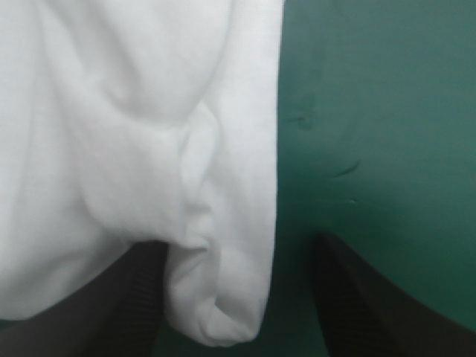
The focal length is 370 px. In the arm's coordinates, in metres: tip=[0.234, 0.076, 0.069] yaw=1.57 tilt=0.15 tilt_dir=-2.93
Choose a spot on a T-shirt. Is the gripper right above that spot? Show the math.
T-shirt: at (112, 134)
Going straight down, the gripper lands at: (241, 258)
Offset right in the image ≈ -0.036 m
Offset up in the image ≈ 0.043 m
Image right, in the arm's axes = (cos(yaw), sin(yaw)) = (cos(1.57), sin(1.57)) = (0.001, 1.000)
Image up, in the arm's axes = (-sin(yaw), cos(yaw)) = (-1.000, 0.001)
Move = offset right · image right + offset up · image up = -0.036 · (0.001, 1.000) + 0.043 · (-1.000, 0.001) = (-0.043, -0.036) m
Target = tip + move = (0.234, 0.076) + (-0.043, -0.036) = (0.191, 0.040) m
Length of the move = √((-0.043)² + (-0.036)²) = 0.056 m
Lined up (within 0.02 m)? 0.056 ≥ 0.02, so no
